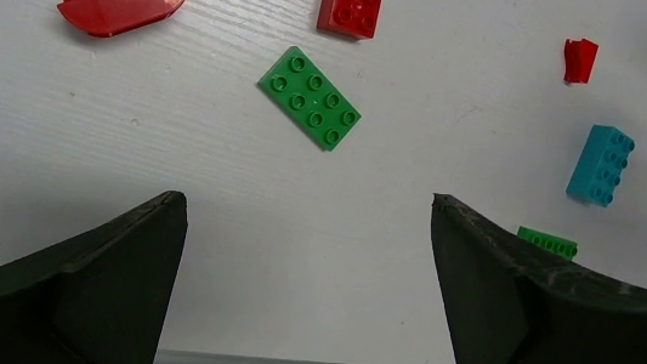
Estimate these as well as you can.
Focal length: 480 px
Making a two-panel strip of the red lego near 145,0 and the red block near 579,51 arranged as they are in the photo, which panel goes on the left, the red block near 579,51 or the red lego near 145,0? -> the red lego
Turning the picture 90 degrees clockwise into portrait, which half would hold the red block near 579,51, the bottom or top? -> bottom
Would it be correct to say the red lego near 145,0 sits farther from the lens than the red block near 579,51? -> no
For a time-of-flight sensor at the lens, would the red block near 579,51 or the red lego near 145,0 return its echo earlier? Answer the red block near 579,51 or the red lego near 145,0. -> the red lego
